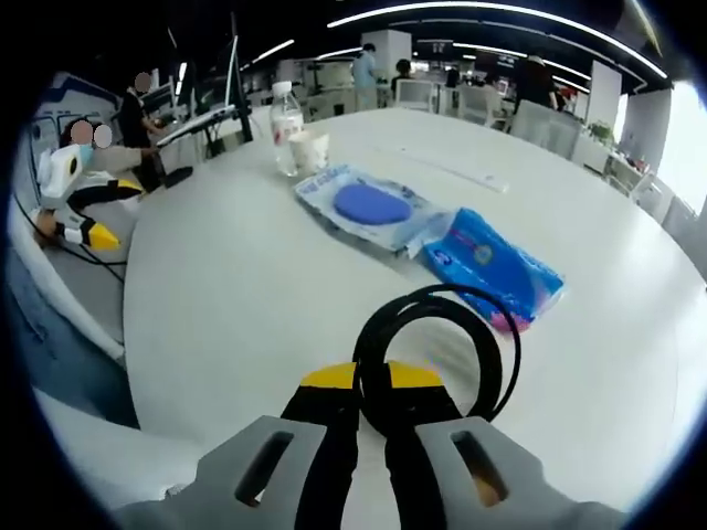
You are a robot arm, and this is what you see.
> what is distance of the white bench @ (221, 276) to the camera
Approx. 22.3 centimeters.
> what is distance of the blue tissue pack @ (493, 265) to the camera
Approx. 20.1 centimeters.
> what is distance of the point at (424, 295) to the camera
Approx. 14.2 centimeters.
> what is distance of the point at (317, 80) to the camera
Approx. 412.2 centimeters.
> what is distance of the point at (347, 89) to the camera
Approx. 386.7 centimeters.
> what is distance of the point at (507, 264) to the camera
Approx. 19.3 centimeters.
